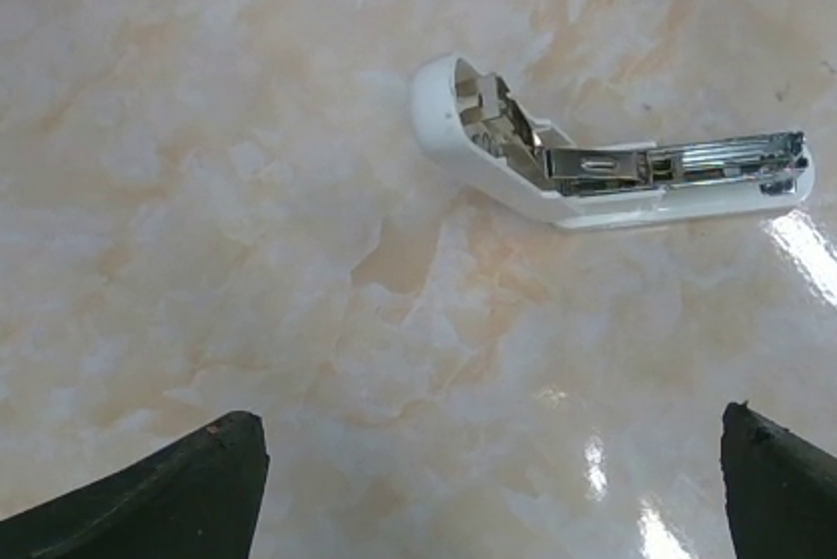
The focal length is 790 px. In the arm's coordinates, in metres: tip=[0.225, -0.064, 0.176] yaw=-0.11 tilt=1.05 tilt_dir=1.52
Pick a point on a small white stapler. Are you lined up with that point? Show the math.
Small white stapler: at (515, 157)
Going straight down, the gripper lands at: (532, 451)
Gap right in the picture: about -0.001 m
Gap up in the picture: about 0.088 m
Picture right, in the arm's axes = (cos(yaw), sin(yaw)) = (cos(-0.11), sin(-0.11)) = (0.994, -0.110)
Picture up, in the arm's axes = (-sin(yaw), cos(yaw)) = (0.110, 0.994)
Move = gap right * picture right + gap up * picture up = -0.001 * (0.994, -0.110) + 0.088 * (0.110, 0.994) = (0.009, 0.088) m
Target = tip + move = (0.225, -0.064) + (0.009, 0.088) = (0.234, 0.024) m
Length of the move = sqrt(0.009^2 + 0.088^2) = 0.088 m
Lined up (within 0.02 m)? 0.088 >= 0.02, so no
